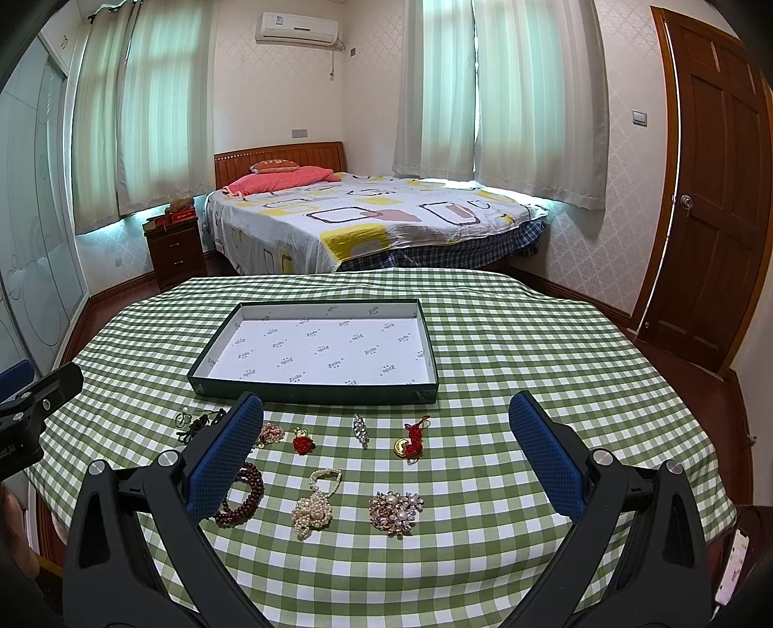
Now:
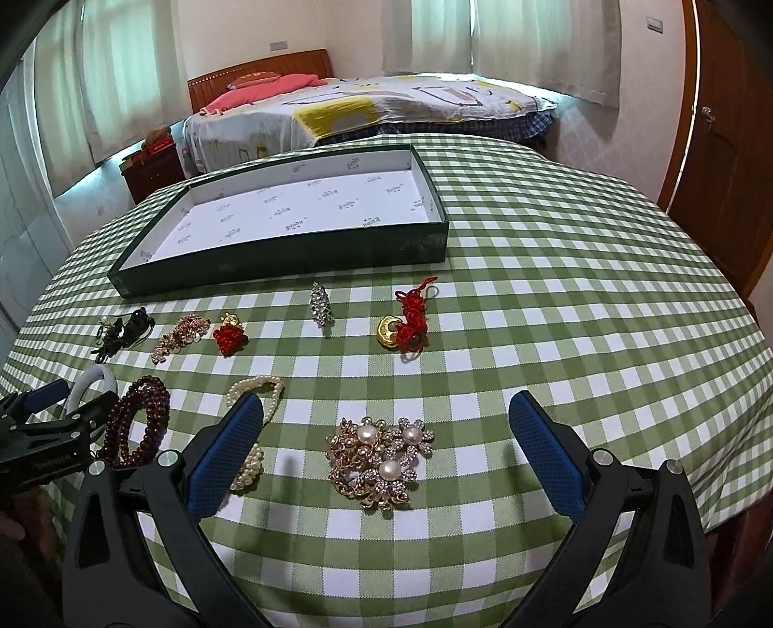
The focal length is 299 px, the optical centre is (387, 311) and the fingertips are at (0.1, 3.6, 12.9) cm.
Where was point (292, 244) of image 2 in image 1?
[339, 390]
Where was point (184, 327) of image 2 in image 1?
[267, 432]
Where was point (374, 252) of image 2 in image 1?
[391, 398]
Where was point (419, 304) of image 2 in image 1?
[418, 432]
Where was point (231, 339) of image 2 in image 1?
[306, 446]
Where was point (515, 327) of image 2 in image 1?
[473, 446]
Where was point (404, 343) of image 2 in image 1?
[409, 455]
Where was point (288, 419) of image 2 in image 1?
[346, 492]
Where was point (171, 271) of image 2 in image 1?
[249, 390]
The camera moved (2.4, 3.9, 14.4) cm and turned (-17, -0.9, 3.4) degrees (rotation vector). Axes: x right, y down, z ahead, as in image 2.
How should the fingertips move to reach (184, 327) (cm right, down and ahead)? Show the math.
Same point in image 1: (267, 432)
Lens distortion: too large to triangulate
Depth ≈ 18.1 cm
Right of the camera ≈ -14.7 cm
Down from the camera ≈ 1.1 cm
From the fingertips = (right, down, depth) − fingertips = (-14.7, 1.1, 18.1) − (0.1, 3.6, 12.9) = (-14.8, -2.5, 5.2) cm
If I closed now, would that point be between the fingertips? no
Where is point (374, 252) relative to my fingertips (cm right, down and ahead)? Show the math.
Same point in image 1: (391, 398)
Lens distortion: too large to triangulate
Depth ≈ 21.2 cm
Right of the camera = (x − centre x) × depth / focal length = (374 − 387) × 21.2 / 299 = -0.9 cm
Down from the camera = (y − centre y) × depth / focal length = (252 − 311) × 21.2 / 299 = -4.2 cm
From the fingertips = (right, down, depth) − fingertips = (-0.9, -4.2, 21.2) − (0.1, 3.6, 12.9) = (-1.0, -7.8, 8.3) cm
If I closed now, would that point be between the fingertips? no
